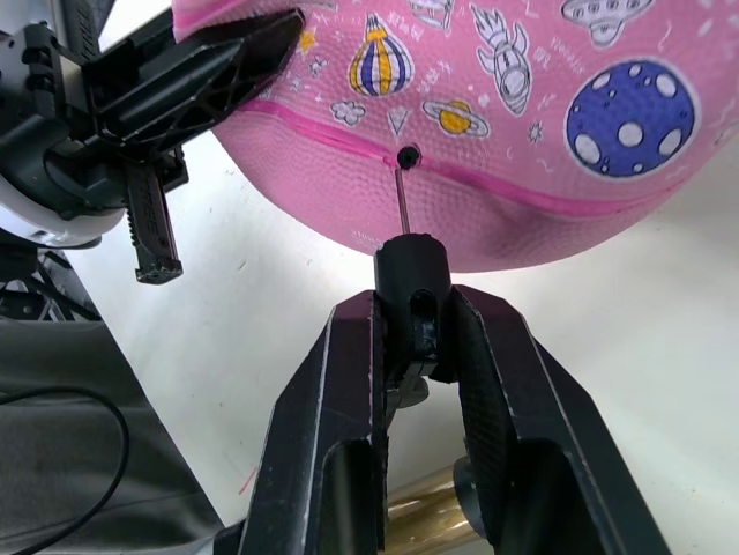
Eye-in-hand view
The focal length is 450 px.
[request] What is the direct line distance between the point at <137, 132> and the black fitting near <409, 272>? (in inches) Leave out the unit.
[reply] 4.0
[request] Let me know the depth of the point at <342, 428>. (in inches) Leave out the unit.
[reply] 2.4
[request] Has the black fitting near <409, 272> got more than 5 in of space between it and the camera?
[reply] no
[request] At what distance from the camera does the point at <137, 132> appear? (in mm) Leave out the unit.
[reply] 140
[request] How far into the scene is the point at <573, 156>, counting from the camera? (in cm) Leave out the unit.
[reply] 9.8
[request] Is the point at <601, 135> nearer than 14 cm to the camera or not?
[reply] yes
